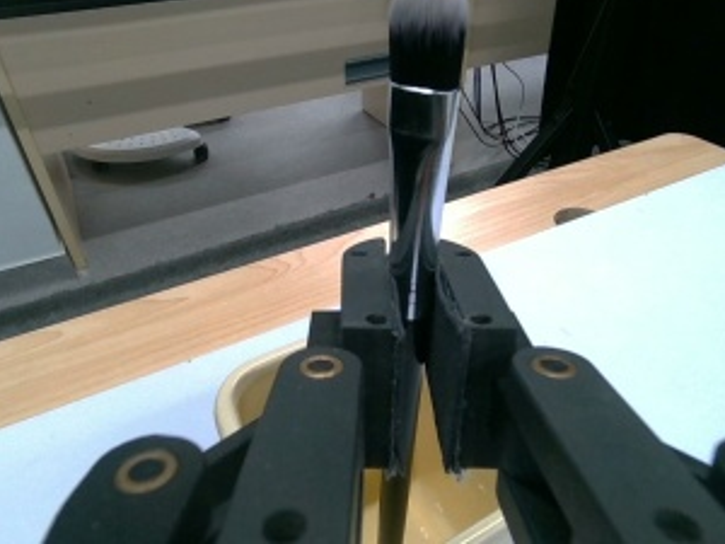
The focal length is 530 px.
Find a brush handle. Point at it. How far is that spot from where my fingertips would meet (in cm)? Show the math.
Where the fingertips would meet: at (398, 288), depth: about 11.4 cm
Brush handle: at (421, 107), depth: about 8.0 cm
Ahead = object depth - fingertip depth = 8.0 - 11.4 = -3.4 cm
Right of the fingertips: about 0.1 cm
Down from the fingertips: about -3.0 cm
Distance = sqrt(ahead^2 + right^2 + down^2) = sqrt((-3.4)^2 + 0.1^2 + (-3.0)^2) = 4.5 cm
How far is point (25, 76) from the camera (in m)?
1.088
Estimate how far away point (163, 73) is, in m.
1.217
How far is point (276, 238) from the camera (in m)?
1.453
